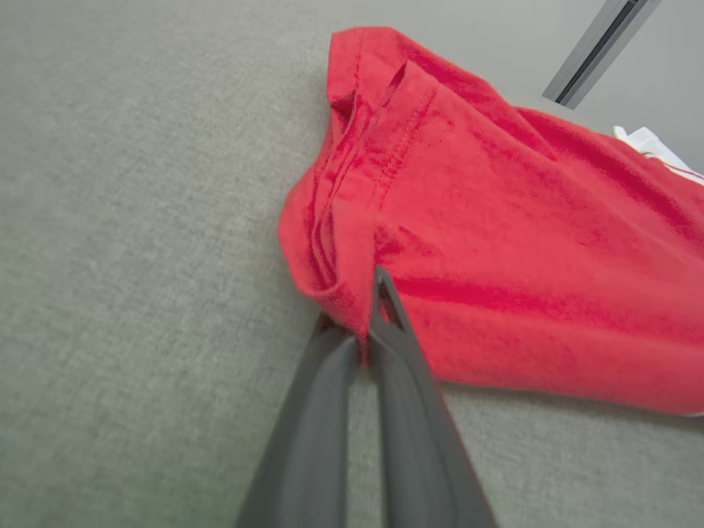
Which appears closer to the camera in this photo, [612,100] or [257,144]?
[257,144]

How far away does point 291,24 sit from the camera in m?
0.267

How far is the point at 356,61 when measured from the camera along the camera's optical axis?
0.193 metres

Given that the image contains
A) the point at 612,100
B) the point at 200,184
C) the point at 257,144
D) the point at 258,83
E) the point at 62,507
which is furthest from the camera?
the point at 612,100

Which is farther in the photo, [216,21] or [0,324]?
[216,21]

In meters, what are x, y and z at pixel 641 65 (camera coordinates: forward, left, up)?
(0.554, -0.483, 0.332)

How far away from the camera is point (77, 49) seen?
178mm

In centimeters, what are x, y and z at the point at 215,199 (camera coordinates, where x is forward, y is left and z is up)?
(13.9, 5.2, 2.5)

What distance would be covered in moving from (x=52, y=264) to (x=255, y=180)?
7.3cm

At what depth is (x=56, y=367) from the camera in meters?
0.098

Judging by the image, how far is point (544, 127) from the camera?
218 mm

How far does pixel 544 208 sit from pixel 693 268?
79mm

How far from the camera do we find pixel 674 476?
0.120 metres

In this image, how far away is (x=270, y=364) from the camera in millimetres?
110

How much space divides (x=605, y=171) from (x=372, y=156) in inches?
6.27

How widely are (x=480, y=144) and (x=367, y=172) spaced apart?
6.6cm

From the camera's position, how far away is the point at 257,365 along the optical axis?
0.109 m
